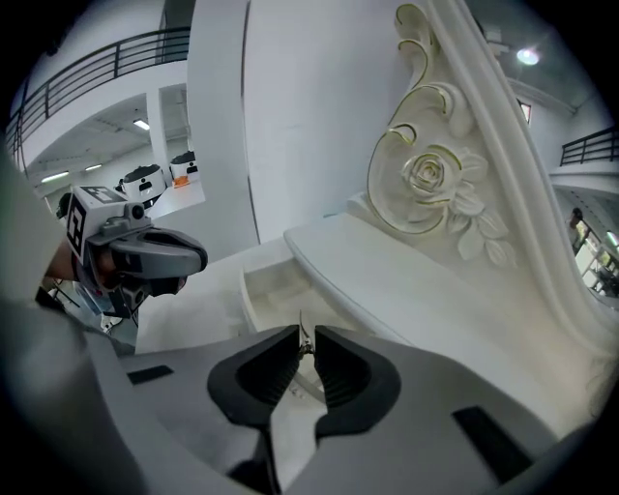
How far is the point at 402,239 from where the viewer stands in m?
0.18

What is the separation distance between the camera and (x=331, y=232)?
0.20 m

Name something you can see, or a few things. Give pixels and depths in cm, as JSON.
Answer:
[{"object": "open small drawer", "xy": [271, 286], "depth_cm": 20.0}]

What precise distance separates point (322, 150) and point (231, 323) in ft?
1.20

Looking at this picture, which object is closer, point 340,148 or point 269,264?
point 269,264

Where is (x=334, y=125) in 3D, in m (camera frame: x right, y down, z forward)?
(0.048, -0.248, 0.233)

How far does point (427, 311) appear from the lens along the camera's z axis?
4.14 inches

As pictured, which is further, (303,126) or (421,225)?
(303,126)

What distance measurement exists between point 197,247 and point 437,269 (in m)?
0.28

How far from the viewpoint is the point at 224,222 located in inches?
29.21

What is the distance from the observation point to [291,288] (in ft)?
0.72

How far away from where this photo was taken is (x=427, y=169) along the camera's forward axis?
0.379 ft

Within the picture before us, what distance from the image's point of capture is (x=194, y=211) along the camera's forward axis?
609 mm

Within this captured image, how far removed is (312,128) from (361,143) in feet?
0.46

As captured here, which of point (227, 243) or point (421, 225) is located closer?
point (421, 225)

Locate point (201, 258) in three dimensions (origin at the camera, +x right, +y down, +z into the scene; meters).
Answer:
(-0.107, 0.007, 0.126)

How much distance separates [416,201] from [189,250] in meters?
0.25

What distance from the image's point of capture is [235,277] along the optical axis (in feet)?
0.81
